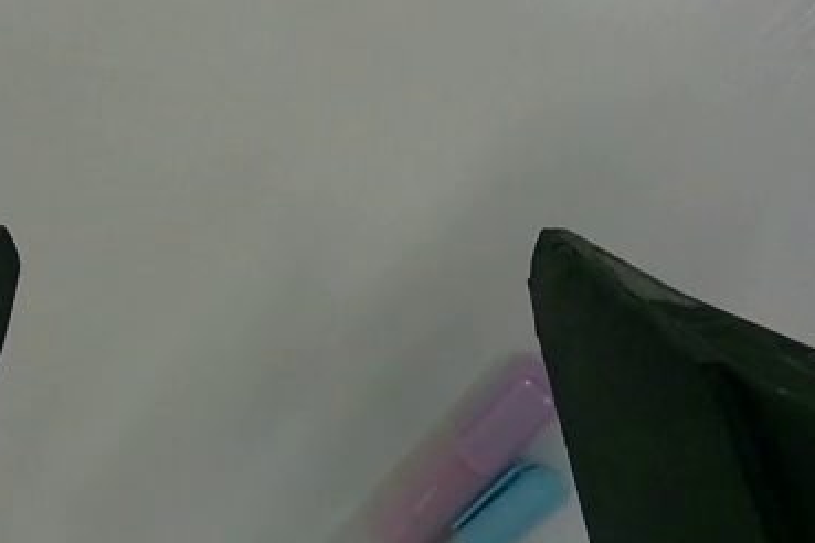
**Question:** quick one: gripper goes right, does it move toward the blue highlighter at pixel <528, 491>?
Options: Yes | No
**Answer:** Yes

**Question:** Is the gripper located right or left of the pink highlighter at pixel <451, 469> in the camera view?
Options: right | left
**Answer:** left

